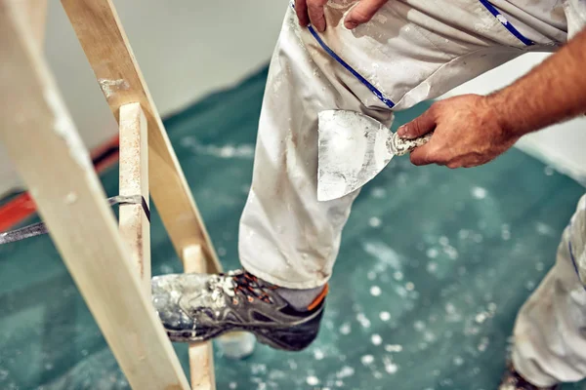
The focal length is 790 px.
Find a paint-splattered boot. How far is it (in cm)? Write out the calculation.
Pixel: (233, 310)
Edge pixels: (153, 296), (319, 322)
Size in pixels = sqrt((319 - 153)^2 + (322 - 296)^2) = 168 px
True size: about 25.9 cm
Depth = focal length * true size / size in pixels = 790 * 25.9 / 168 = 121.8 cm
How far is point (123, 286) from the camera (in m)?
0.868
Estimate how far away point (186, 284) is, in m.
1.222
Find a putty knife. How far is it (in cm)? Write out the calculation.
Pixel: (355, 151)
Edge pixels: (317, 170), (432, 133)
Size in pixels = sqrt((432 - 317)^2 + (170 - 133)^2) = 121 px
True size: about 16.2 cm
Depth = focal length * true size / size in pixels = 790 * 16.2 / 121 = 105.8 cm
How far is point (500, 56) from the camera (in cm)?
106.1
